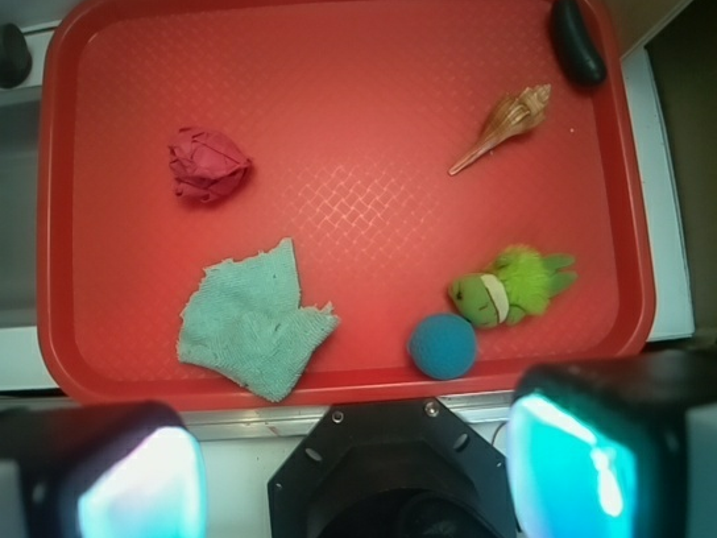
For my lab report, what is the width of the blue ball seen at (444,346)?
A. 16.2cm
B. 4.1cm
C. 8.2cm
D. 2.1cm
B
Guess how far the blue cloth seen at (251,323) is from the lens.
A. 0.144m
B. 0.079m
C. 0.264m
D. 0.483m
C
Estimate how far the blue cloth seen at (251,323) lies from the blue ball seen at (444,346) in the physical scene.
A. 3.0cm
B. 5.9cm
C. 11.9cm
C
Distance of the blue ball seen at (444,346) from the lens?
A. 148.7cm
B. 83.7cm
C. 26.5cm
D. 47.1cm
C
